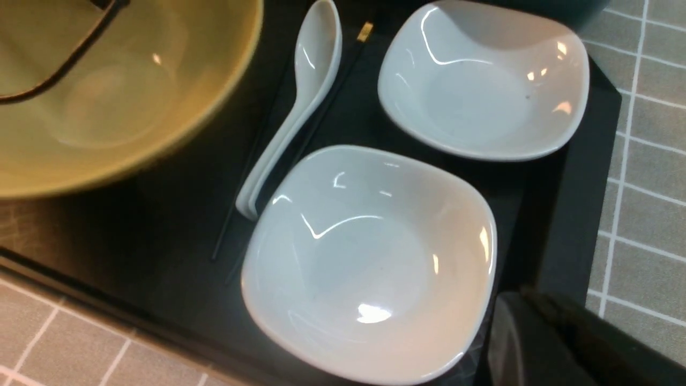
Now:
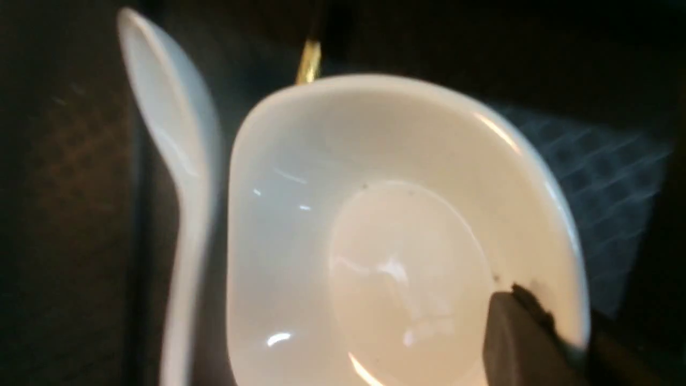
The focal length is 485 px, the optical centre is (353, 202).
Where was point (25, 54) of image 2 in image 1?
out of view
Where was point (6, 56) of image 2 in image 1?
out of view
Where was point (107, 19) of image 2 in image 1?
out of view
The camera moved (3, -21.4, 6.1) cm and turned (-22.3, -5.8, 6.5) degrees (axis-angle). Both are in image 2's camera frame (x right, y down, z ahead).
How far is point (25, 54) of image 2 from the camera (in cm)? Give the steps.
In image 1: out of view, so can't triangulate
Depth ~ 26.0 cm
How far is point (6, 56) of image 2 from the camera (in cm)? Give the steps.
In image 1: out of view, so can't triangulate
Depth ~ 26.2 cm
